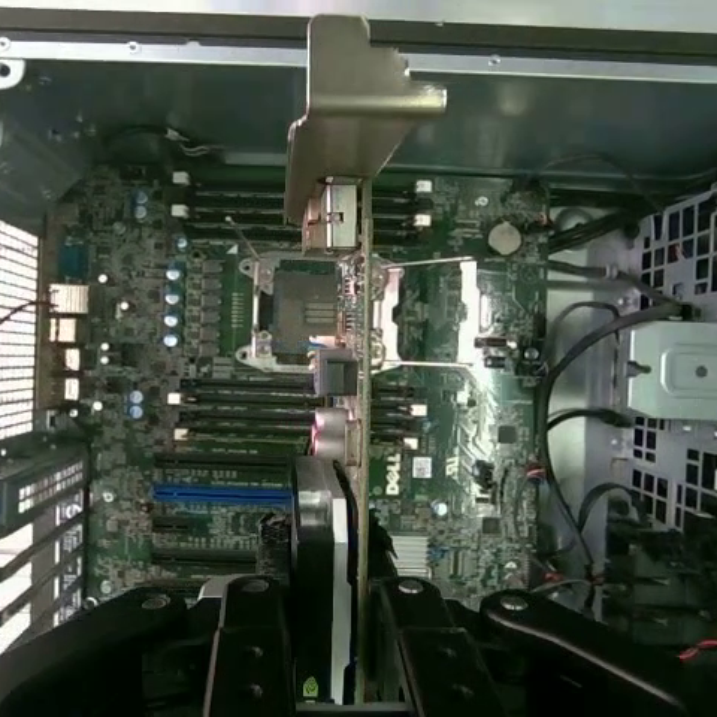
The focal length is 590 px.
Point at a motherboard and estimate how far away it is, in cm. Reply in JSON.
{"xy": [212, 314], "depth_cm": 36.9}
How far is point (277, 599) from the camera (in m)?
0.102
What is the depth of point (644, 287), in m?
0.362
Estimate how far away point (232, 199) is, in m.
0.367
